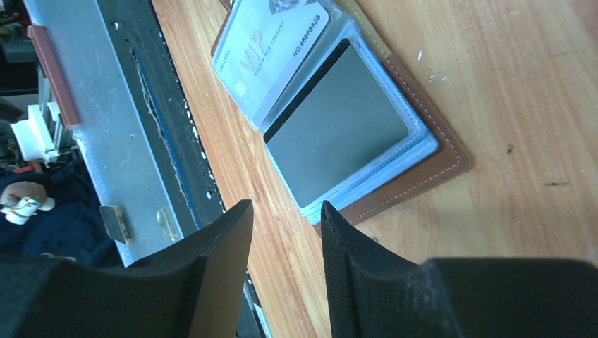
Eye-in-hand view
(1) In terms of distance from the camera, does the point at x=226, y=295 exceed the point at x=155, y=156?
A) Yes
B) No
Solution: B
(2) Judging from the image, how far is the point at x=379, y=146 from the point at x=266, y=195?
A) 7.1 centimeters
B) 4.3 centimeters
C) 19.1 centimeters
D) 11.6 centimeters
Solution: D
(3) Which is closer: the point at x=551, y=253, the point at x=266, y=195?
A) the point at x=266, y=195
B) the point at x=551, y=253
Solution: B
